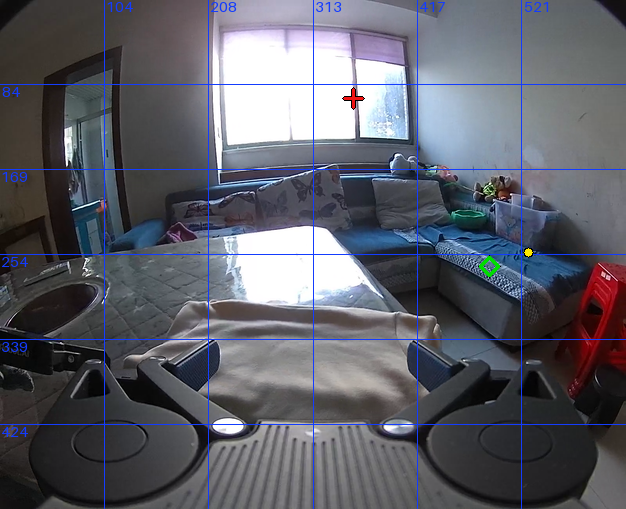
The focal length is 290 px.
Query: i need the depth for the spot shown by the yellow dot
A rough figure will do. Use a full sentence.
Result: The depth of the spot shown by the yellow dot is 1.4 meters.
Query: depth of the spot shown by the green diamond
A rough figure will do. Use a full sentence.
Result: The camera sees the spot shown by the green diamond at a depth of 1.3 meters.
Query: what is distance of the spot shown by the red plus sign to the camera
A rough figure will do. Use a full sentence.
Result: From the viewpoint of this photo, the spot shown by the red plus sign is 2.7 meters away.
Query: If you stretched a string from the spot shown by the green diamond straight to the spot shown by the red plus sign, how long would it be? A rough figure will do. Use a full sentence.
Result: In the real scene, the spot shown by the green diamond and the spot shown by the red plus sign are separated by 2.4 meters, point to point.
